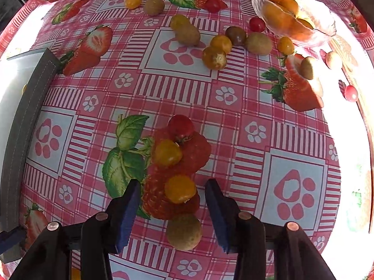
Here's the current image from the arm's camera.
Does the yellow tomato at 180,189 stretch wider than 10 mm? Answer yes or no. Answer: Yes.
